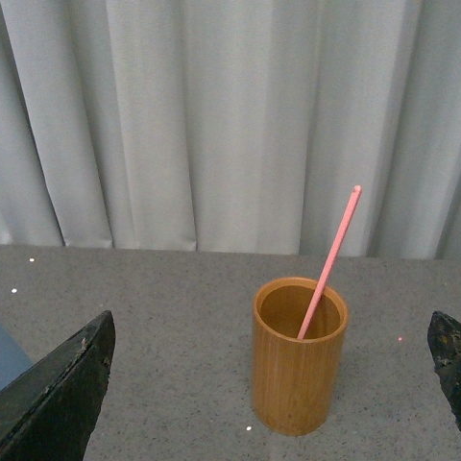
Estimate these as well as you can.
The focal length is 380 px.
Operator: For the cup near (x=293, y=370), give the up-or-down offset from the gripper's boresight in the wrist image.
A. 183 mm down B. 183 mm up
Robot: A.
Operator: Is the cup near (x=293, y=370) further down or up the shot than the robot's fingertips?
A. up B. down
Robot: B.
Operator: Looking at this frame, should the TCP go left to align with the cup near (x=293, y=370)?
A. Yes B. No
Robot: B.
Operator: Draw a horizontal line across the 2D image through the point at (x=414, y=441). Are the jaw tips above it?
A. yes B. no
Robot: A.
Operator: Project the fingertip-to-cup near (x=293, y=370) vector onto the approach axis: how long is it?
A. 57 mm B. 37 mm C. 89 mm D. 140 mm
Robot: D.
